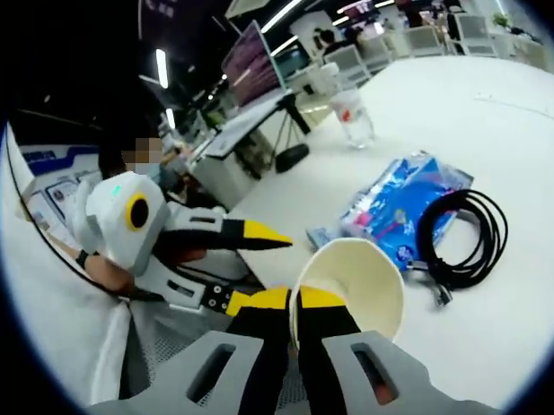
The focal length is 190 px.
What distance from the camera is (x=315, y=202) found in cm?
31.7

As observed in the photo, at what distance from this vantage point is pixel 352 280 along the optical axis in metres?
0.112

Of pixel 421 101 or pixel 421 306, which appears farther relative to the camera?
pixel 421 101

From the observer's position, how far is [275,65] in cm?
39.0

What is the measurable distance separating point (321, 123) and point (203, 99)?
4.338 metres

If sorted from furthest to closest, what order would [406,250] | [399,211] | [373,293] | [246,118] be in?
1. [246,118]
2. [399,211]
3. [406,250]
4. [373,293]

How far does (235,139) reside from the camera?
1.398 feet

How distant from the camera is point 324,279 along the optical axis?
0.114 m

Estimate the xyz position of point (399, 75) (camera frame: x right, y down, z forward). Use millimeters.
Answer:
(467, -513, 488)

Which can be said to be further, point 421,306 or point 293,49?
point 293,49

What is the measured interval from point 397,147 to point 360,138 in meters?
0.075

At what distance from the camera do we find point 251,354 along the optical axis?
48 mm

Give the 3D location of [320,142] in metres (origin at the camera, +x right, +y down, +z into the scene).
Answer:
(0.110, -0.166, 0.459)

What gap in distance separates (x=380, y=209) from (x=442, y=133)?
8.91 inches

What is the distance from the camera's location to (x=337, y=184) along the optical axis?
1.032ft

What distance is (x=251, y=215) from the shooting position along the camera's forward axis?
16.24 inches

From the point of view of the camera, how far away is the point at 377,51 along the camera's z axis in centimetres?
173.4

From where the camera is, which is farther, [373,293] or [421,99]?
[421,99]

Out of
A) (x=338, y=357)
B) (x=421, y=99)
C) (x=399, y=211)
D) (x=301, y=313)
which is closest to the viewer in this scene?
(x=338, y=357)

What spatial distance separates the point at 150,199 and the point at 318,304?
13.6 centimetres

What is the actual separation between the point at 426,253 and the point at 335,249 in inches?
4.49

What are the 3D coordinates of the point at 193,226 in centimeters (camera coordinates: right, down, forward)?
(-7.9, 1.8, 16.7)

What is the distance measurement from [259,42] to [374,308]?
0.580 m
